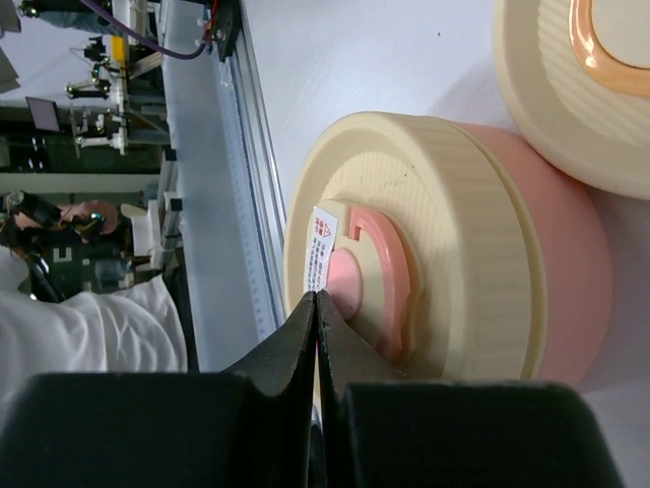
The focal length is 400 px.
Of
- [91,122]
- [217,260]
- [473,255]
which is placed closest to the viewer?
[473,255]

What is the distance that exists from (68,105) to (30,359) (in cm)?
353.7

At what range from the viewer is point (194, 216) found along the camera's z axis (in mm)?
751

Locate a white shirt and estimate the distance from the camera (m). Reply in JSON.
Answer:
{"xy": [92, 337], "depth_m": 0.927}

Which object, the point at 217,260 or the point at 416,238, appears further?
the point at 217,260

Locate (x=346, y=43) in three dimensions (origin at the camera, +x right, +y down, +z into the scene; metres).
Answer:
(0.014, -0.126, 0.244)

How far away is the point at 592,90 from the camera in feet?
0.351

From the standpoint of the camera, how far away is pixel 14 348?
2.735ft

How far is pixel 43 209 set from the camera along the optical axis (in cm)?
107.8

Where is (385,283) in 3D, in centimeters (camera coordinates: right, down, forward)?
(1.8, 1.1, 11.9)

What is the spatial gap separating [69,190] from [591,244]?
4.777 m

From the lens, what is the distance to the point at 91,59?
337.9 centimetres

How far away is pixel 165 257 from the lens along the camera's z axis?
1.152 m

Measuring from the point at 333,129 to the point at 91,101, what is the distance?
4.111 meters

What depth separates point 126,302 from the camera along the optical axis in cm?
104.2

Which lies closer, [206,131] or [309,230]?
[309,230]

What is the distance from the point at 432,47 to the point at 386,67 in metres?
0.036

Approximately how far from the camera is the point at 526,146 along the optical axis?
0.417ft
